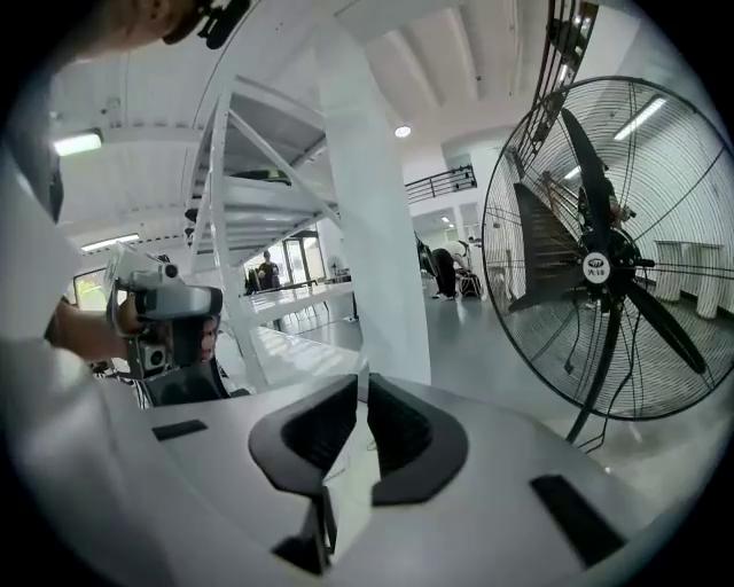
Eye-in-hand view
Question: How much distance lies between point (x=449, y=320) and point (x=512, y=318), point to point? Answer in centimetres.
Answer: They're about 173.5 cm apart.

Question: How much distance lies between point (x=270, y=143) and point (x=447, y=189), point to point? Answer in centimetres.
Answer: They're about 554.3 cm apart.

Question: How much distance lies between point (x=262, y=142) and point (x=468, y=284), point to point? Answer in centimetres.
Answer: They're about 305.3 cm apart.

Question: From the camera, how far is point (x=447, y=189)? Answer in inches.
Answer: Depth: 184.8 in.

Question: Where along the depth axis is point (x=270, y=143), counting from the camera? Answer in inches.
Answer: Point (x=270, y=143) sits about 27.2 in away.

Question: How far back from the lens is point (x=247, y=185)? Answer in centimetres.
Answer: Point (x=247, y=185) sits about 42.1 cm away.

